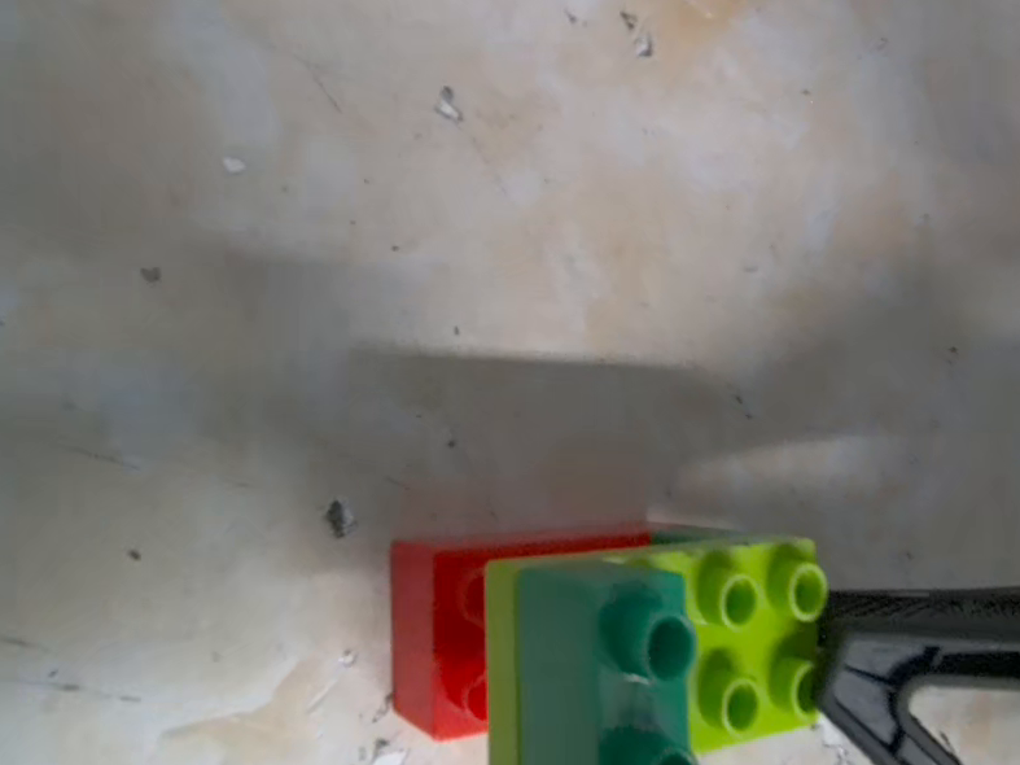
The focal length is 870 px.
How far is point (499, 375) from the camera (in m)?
0.18
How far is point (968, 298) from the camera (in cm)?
26.1
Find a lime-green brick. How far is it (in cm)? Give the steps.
Location: (751, 581)
Opposite edges: (704, 543), (756, 738)
Size in the image = sqrt((756 - 704)**2 + (738 - 543)**2) = 202 px
True size ~ 3.1 cm
Distance = focal length * true size / size in the image = 870 * 3.1 / 202 = 13.4 cm
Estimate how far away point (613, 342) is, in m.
0.20
